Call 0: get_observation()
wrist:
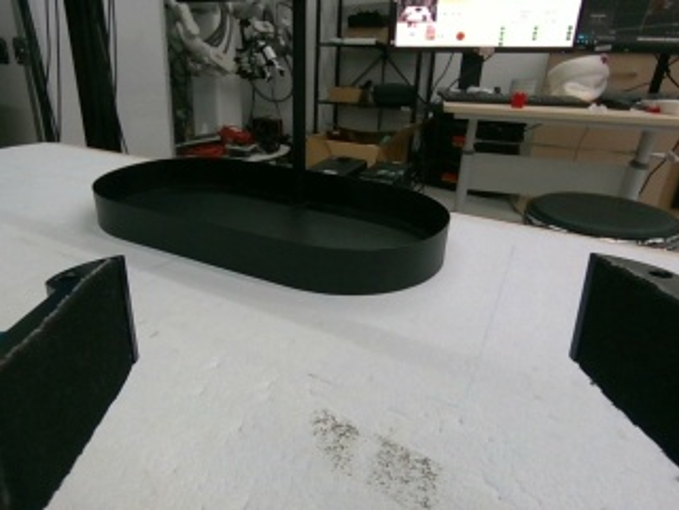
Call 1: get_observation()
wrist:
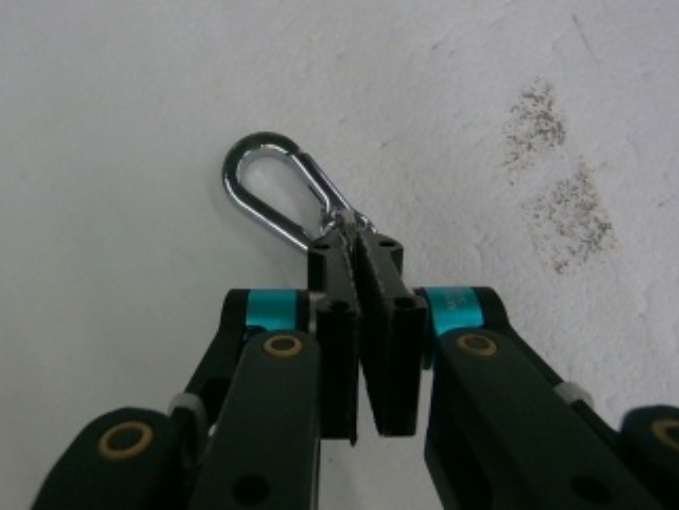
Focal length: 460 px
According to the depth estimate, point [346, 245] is 0.1 metres from the camera.
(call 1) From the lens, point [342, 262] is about 0.1 metres away.
